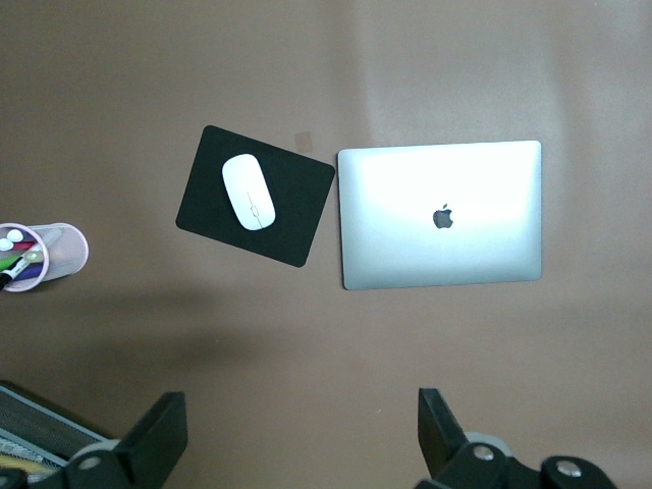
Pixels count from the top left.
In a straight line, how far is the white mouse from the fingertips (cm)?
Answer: around 44.6 cm
